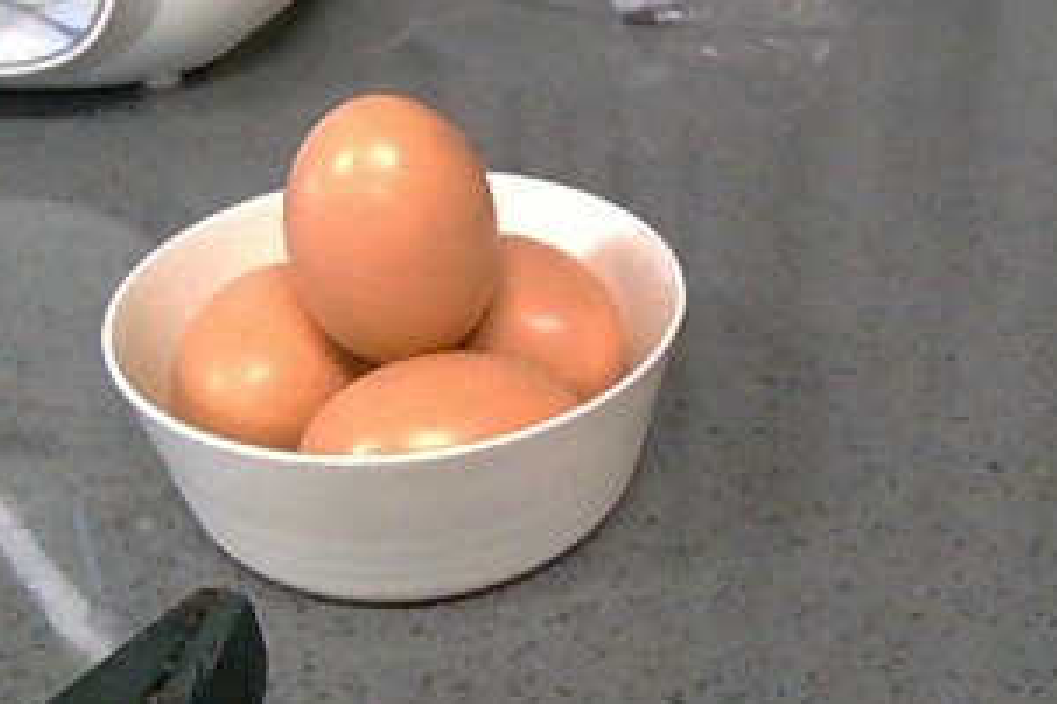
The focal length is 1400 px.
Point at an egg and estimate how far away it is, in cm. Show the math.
Location: (390, 201)
Endpoints: (378, 94), (402, 356)
Span in pixels = √((402 − 378)² + (356 − 94)²) = 263 px
Real span ≈ 5.2 cm
Distance = focal length × real span ÷ span in pixels = 1400 × 5.2 ÷ 263 = 27.7 cm
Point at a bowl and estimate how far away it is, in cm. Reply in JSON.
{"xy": [435, 523], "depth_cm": 25.7}
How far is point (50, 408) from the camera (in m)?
0.338
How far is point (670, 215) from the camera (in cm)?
43.7
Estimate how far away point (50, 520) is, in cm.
30.1
